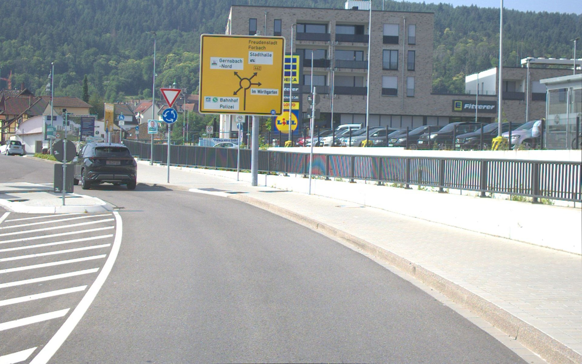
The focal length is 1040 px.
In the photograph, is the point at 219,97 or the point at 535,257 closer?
the point at 535,257

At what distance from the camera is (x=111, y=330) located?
359 inches

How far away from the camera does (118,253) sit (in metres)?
16.3

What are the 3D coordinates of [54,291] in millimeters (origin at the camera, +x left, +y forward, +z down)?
(2612, 11569, 1254)

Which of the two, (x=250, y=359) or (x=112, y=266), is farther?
(x=112, y=266)

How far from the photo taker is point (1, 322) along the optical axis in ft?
31.1

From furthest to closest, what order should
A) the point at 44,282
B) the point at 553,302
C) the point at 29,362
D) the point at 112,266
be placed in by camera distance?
the point at 112,266 → the point at 44,282 → the point at 553,302 → the point at 29,362

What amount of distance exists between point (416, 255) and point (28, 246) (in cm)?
663

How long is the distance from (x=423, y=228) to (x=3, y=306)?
11289mm

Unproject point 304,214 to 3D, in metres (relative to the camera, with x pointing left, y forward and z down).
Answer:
(-0.35, 24.25, 0.84)

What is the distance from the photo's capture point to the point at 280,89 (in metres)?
38.4

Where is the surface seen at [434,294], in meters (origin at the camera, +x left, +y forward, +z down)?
(-1.67, 11.91, 1.32)

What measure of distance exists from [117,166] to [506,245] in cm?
2141

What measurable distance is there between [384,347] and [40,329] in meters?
3.02

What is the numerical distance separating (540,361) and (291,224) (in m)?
14.3

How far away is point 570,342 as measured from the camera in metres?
8.12

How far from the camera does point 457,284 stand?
1190 centimetres

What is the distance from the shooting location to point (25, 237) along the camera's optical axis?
18.9 metres

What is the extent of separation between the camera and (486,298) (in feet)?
35.1

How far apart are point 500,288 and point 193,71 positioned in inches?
1170

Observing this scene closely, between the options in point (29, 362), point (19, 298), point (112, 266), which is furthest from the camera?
point (112, 266)

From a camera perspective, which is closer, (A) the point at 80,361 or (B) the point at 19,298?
(A) the point at 80,361

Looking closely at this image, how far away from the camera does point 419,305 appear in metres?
11.0
